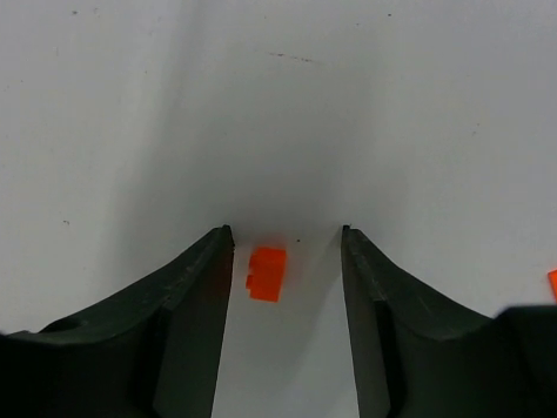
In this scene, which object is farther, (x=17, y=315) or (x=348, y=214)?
(x=17, y=315)

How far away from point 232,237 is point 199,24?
6.6cm

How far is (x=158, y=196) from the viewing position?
0.484ft

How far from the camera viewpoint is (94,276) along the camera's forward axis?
16.2 cm

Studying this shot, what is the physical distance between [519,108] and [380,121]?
0.134 feet

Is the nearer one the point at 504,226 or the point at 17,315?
the point at 504,226

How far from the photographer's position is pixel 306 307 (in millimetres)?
163

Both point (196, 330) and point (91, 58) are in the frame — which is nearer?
point (196, 330)

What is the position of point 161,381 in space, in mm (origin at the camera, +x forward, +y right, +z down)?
(82, -20, 29)

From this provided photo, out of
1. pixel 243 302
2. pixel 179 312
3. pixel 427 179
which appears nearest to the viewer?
pixel 179 312

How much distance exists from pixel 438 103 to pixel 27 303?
154 mm

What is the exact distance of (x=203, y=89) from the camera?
132 mm

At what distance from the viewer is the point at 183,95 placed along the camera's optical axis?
0.133 m

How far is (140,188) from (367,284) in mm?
83

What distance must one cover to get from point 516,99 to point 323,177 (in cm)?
6.1

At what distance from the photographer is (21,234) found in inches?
6.16

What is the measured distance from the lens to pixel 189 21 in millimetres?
124

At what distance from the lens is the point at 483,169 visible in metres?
0.137

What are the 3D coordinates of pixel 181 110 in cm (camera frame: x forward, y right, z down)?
(13.5, -2.8, -2.9)

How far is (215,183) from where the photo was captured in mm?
145

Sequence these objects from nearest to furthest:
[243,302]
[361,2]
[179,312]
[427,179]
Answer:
[179,312]
[361,2]
[427,179]
[243,302]

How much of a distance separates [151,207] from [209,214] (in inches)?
0.74

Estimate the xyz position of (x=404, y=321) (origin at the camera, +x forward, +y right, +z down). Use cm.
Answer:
(7.4, 2.0, 1.8)
